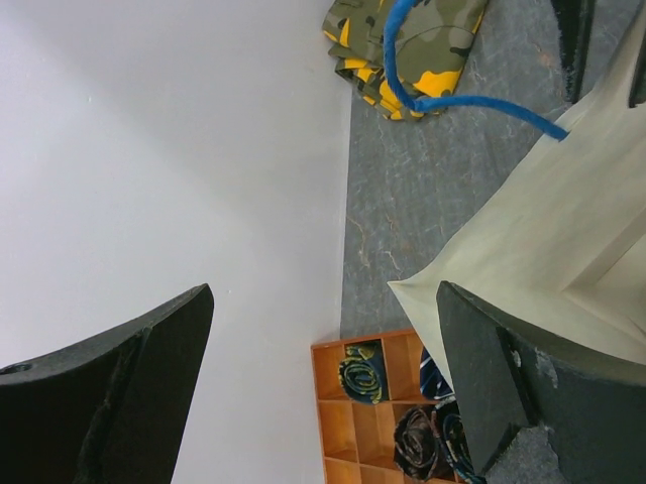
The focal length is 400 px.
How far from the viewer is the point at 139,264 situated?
1.673 ft

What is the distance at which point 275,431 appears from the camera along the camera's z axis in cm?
62.3

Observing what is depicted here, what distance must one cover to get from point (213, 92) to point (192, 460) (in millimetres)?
521

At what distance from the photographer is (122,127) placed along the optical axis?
498 mm

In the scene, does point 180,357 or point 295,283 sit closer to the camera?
point 180,357

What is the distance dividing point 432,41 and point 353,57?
171 mm

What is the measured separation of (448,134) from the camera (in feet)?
1.72

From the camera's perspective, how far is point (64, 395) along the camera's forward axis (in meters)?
0.07

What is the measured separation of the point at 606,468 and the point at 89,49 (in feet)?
1.96

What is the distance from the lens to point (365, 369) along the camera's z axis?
0.54 metres

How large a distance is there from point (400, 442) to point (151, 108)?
52.4cm

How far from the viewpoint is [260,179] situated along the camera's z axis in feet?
2.00

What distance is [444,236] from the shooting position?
0.52 metres

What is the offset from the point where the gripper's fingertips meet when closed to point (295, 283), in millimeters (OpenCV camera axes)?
(-54, 47, 497)

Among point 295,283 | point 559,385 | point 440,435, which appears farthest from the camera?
point 295,283

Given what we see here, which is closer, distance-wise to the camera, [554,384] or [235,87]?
[554,384]

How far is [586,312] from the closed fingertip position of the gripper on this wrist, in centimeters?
25.7

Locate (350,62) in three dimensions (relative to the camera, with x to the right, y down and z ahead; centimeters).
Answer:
(3.6, -30.3, 65.6)

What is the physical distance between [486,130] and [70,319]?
1.802 feet

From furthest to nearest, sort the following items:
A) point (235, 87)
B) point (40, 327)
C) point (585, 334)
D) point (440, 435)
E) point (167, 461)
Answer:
point (235, 87)
point (40, 327)
point (440, 435)
point (585, 334)
point (167, 461)

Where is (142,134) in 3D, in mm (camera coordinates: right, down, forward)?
(-243, -142, 512)

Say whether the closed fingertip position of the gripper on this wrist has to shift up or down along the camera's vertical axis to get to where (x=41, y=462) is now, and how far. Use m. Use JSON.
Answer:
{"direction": "down", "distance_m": 0.017}

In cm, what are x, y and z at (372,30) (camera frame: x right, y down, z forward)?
(6.7, -32.5, 59.9)

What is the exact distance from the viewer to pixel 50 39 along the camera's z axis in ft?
1.49

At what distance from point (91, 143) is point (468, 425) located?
521mm

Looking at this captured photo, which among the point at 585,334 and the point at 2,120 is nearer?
the point at 585,334

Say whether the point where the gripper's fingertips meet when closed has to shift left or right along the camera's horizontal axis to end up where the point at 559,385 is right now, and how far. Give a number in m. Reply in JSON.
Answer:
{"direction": "right", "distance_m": 0.044}
